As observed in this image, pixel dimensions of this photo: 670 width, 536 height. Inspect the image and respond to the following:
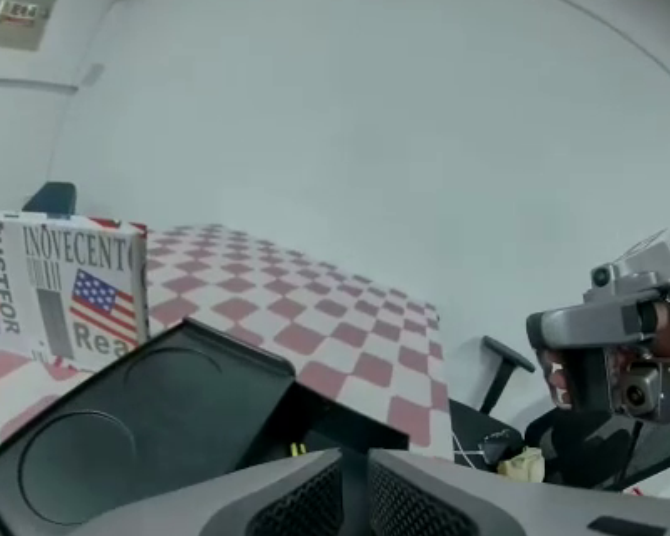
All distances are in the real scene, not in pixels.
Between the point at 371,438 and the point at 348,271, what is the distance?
0.754 metres

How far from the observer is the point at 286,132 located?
0.953 meters

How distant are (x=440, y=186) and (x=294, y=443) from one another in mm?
847

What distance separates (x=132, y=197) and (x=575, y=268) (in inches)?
84.10

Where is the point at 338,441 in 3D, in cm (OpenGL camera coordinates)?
(0.1, -18.6, -23.0)

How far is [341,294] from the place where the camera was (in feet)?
2.275

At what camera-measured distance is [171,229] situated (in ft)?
2.832

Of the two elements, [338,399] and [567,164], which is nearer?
[338,399]

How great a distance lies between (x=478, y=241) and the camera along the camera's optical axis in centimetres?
79.0

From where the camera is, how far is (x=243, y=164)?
3.390ft

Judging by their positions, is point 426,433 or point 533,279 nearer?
point 426,433

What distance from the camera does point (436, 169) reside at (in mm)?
805

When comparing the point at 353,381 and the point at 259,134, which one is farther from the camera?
the point at 259,134

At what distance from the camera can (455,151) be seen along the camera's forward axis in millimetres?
776

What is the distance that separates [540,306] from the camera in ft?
2.400

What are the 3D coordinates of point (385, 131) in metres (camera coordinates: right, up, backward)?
(0.164, 0.478, -0.841)

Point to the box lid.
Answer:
[122, 429]

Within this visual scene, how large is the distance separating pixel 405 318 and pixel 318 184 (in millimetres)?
587
